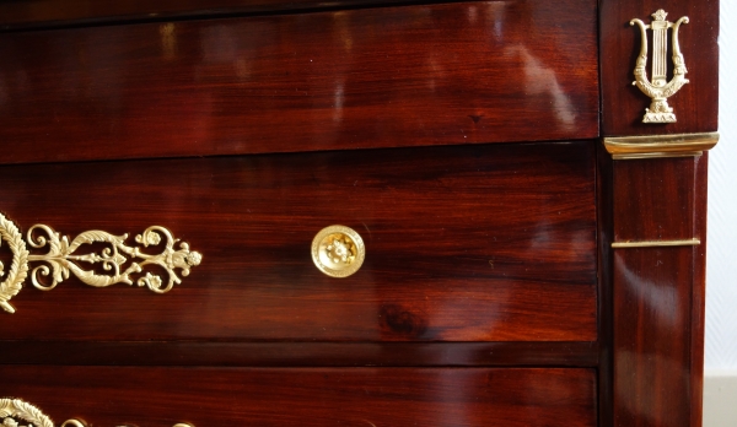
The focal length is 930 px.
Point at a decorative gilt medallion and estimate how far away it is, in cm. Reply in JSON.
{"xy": [660, 66], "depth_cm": 85.6}
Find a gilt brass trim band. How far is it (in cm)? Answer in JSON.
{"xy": [660, 145], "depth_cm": 86.1}
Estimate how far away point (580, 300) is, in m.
0.921
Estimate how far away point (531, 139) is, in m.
0.886
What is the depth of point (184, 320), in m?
0.976
